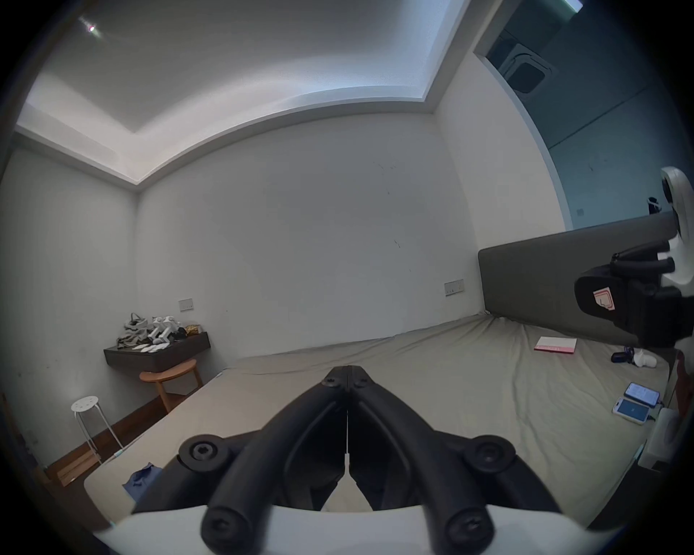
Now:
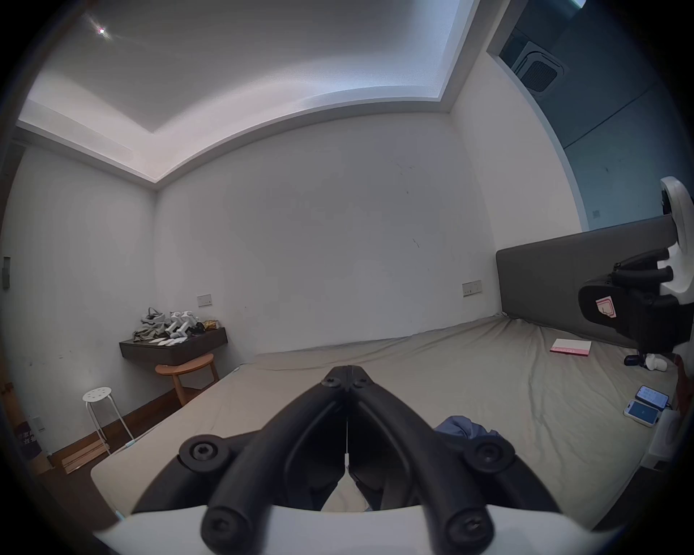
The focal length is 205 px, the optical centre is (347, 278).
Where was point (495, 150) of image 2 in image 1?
[478, 150]
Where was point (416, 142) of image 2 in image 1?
[398, 142]
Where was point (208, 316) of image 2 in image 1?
[190, 321]
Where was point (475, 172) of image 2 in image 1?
[457, 172]
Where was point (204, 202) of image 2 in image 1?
[185, 204]
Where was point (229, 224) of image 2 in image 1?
[210, 226]
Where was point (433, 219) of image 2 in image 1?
[415, 220]
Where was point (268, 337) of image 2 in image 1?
[250, 340]
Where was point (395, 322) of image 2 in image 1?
[377, 323]
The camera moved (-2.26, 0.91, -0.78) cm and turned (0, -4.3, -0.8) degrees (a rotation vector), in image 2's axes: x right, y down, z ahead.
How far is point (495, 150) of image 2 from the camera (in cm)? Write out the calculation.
In image 1: (478, 150)
Lens distortion: too large to triangulate
Estimated depth ~ 102.3 cm
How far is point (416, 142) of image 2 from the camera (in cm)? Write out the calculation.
In image 1: (398, 142)
Lens distortion: too large to triangulate
Estimated depth ~ 139.6 cm
